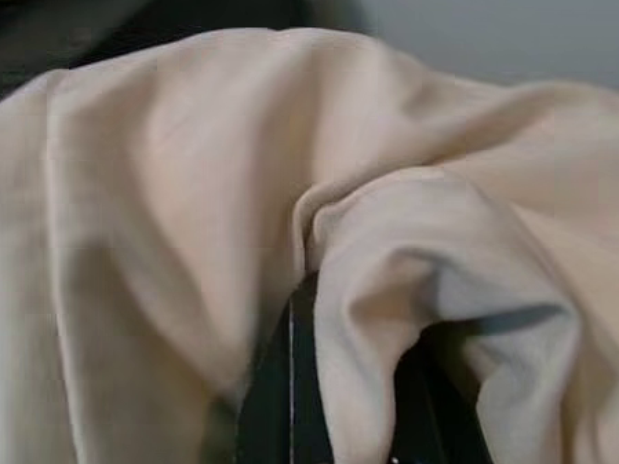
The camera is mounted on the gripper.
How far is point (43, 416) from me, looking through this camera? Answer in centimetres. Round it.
7

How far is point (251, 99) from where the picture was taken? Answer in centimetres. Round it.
11

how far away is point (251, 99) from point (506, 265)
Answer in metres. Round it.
0.06

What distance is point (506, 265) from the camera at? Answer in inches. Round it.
3

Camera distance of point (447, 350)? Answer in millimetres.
76

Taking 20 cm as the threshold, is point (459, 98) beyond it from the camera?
No.

